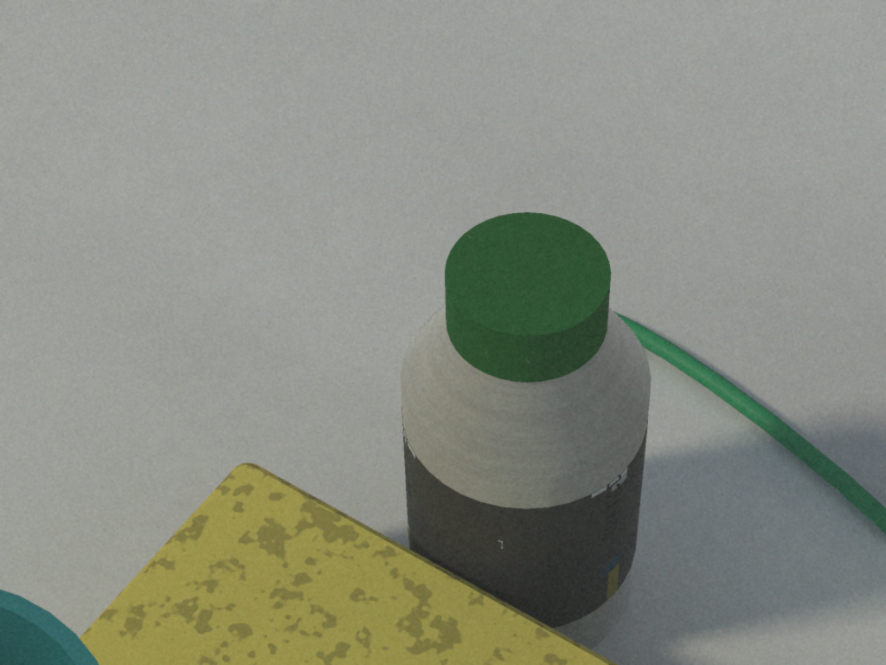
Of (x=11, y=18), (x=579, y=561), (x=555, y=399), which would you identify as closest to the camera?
(x=555, y=399)

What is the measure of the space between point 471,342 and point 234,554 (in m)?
0.072

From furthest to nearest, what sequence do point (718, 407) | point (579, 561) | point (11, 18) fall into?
point (11, 18) > point (718, 407) > point (579, 561)

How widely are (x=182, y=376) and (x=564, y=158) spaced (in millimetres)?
116

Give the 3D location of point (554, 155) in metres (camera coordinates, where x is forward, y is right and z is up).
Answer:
(0.521, 0.029, 0.046)

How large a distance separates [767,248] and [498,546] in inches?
5.66

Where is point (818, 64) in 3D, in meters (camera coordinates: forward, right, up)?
(0.542, 0.101, 0.072)

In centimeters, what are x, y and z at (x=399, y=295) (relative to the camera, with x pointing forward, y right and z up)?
(49.1, -1.1, 0.9)

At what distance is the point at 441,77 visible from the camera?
21.31 inches

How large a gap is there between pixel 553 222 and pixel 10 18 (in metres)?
0.243

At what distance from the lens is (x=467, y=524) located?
38.8 centimetres

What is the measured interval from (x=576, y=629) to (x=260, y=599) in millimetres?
68

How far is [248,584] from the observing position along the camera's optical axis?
394 mm

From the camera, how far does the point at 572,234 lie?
0.370m

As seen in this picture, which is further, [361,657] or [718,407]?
[718,407]

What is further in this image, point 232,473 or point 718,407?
point 718,407

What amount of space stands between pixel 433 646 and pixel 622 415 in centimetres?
5.7

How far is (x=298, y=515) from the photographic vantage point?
1.329 feet

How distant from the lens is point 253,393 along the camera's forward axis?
0.472m

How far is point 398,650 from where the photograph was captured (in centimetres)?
38.4

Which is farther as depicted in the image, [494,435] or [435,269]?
[435,269]

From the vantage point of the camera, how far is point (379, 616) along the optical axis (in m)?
0.389

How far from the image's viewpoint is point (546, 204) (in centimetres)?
51.0
